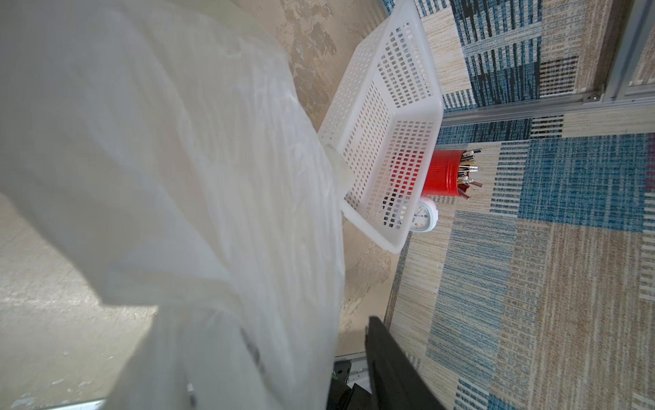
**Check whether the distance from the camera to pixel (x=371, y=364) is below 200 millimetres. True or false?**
True

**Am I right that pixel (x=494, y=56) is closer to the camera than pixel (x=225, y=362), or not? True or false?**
False

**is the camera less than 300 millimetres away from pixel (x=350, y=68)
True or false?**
False

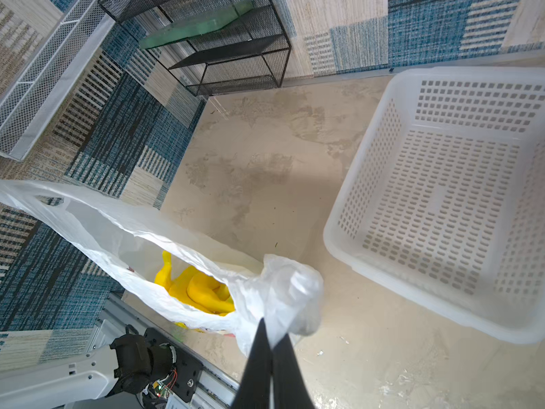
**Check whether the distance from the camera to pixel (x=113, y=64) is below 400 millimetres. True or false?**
False

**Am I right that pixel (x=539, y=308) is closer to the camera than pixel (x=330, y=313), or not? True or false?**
True

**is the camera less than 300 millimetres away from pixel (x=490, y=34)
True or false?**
False

